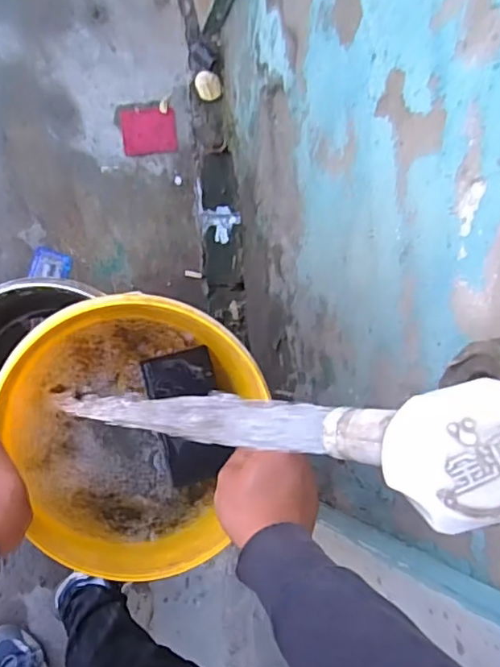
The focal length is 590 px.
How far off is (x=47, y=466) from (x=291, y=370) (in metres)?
0.490

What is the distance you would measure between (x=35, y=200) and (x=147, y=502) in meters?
0.709

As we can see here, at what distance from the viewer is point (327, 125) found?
2.686ft

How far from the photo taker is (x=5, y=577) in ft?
3.365

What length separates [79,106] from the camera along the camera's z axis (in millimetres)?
1100

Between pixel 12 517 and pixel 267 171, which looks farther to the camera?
pixel 267 171

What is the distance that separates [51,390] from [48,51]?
79.2 centimetres

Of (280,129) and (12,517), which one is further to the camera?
(280,129)

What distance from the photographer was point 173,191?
1.139m

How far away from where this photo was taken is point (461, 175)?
1.931 ft

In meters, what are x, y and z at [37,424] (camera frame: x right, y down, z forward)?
(-0.213, 0.091, 0.544)

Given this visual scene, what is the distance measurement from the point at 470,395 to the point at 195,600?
1.055 metres

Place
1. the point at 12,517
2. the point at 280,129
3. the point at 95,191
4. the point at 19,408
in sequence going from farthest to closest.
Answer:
the point at 95,191 → the point at 280,129 → the point at 19,408 → the point at 12,517

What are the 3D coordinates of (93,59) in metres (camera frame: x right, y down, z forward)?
(-0.297, -0.483, 1.114)

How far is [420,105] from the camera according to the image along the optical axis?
2.106ft

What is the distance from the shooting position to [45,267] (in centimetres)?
105.7

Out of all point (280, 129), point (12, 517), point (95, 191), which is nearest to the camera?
point (12, 517)

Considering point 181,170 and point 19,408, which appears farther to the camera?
point 181,170

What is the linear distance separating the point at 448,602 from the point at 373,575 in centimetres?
12.2

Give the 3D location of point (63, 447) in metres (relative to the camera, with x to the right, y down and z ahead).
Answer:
(-0.192, 0.117, 0.560)

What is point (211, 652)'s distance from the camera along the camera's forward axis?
1090 mm

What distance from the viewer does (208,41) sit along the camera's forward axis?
117.3cm

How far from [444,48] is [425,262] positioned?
18.1 cm
